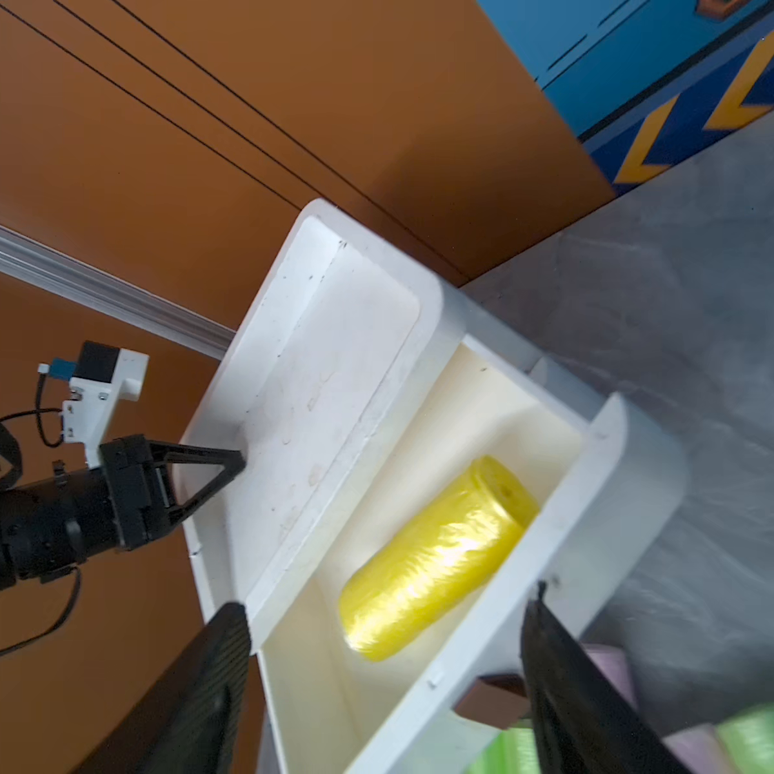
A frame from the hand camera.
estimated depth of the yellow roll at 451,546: 23 cm
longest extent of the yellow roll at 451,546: 14 cm
